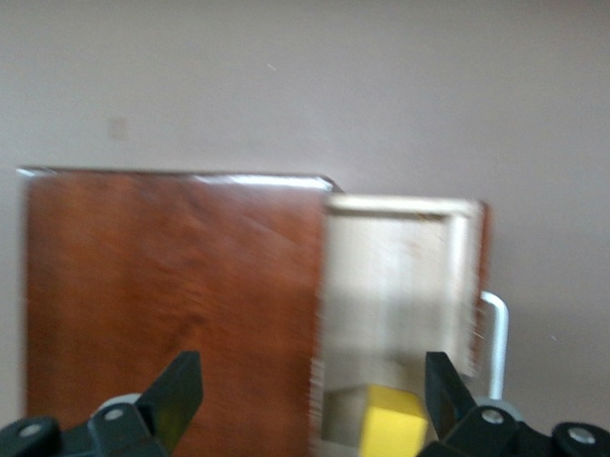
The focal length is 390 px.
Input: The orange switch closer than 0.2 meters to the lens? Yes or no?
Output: no orange switch in view
Input: Which is closer: the spot at (533,126), the spot at (123,190)?
Output: spot at (123,190)
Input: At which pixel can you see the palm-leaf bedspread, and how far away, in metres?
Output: not visible
Input: Give a pixel on the block, and its distance along the optical axis in metres.
Output: (391,425), 0.314 meters
